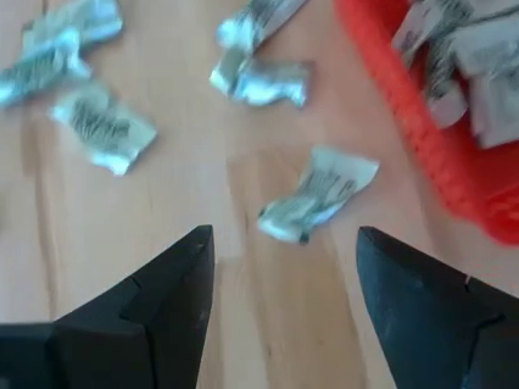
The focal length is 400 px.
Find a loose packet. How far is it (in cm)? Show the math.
Pixel: (318, 193)
Opposite edges: (280, 239), (351, 154)
Size in pixels = √((351 − 280)² + (239 − 154)²) = 111 px
Physical size ≈ 5.3 cm
Depth = focal length × physical size / size in pixels = 400 × 5.3 / 111 = 19.1 cm
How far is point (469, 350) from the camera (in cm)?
6.0
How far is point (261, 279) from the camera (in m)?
0.185
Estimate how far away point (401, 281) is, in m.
0.080
